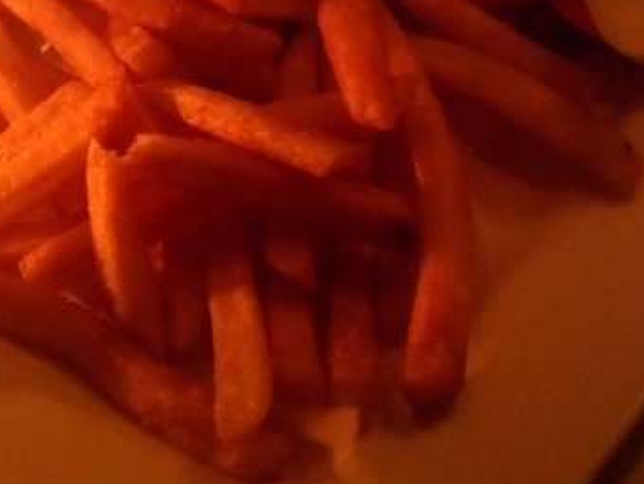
the french fry at pixel (434, 243) z distance from camera: 39.4 centimetres
depth reading for the spot at (338, 266): 40.5 centimetres
distance from the spot at (338, 266) to the french fry at pixel (434, 243): 2.4 centimetres
d(the spot at (211, 234), the spot at (74, 334)): 3.7 centimetres
depth at the spot at (74, 334): 39.3 centimetres
range to the spot at (322, 177): 39.3 centimetres
range to the spot at (211, 234): 40.5 centimetres
